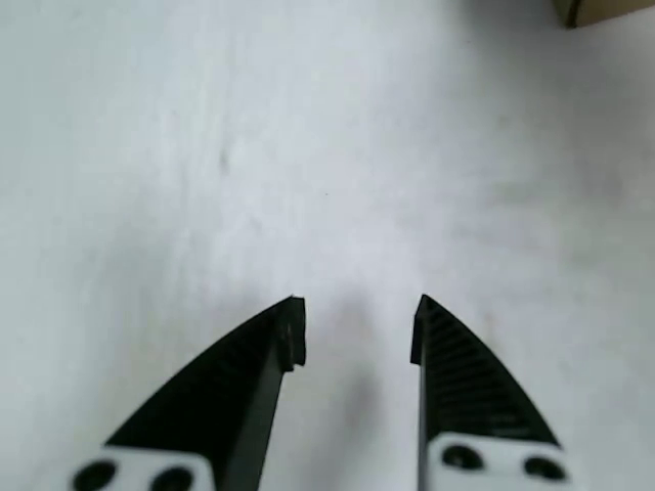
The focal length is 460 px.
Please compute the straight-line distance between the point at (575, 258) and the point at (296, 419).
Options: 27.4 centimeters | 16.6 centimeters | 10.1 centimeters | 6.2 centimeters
10.1 centimeters
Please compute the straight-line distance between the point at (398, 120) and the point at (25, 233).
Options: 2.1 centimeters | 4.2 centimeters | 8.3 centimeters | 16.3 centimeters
16.3 centimeters
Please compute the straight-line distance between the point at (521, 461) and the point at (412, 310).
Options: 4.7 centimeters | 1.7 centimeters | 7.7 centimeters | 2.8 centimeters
7.7 centimeters
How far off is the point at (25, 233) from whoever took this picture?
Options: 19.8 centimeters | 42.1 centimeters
19.8 centimeters
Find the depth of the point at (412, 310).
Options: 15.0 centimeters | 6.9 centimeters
15.0 centimeters
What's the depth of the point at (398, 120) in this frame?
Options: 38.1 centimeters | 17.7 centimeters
17.7 centimeters
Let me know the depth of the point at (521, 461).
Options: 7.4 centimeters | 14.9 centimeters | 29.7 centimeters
7.4 centimeters
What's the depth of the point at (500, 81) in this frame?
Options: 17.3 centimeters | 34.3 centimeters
17.3 centimeters
